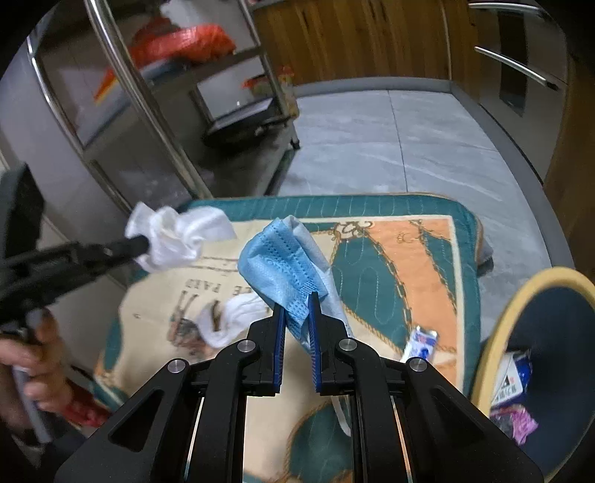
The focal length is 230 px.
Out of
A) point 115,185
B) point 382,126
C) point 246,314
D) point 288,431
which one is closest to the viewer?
point 288,431

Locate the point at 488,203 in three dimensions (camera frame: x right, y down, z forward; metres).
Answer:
(0.551, -0.122, 0.483)

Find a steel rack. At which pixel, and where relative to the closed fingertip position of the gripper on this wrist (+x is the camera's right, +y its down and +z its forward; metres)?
(156, 122), offset (-0.231, -0.237, 0.149)

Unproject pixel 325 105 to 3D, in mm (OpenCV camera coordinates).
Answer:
(160, -814, 1138)

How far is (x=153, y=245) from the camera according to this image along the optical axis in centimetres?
15.8

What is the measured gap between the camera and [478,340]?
5.91 inches

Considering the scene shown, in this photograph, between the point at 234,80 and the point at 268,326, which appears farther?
the point at 234,80

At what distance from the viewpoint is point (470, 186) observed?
1.761 feet

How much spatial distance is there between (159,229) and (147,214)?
0.022m

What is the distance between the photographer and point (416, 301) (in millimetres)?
197

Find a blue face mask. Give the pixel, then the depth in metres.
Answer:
[282,260], 0.125 metres

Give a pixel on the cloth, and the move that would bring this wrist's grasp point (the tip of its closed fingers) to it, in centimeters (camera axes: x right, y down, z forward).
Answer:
(427, 260), offset (13.7, -2.1, 8.6)

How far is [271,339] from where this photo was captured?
0.084m

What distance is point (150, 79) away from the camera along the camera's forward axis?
0.256 meters

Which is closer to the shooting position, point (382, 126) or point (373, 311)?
point (373, 311)

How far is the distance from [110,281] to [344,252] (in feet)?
2.138

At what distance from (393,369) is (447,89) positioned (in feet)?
5.412

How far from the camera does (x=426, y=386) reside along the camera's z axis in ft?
0.171

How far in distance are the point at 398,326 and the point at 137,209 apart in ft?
0.832

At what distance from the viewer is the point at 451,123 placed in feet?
2.512
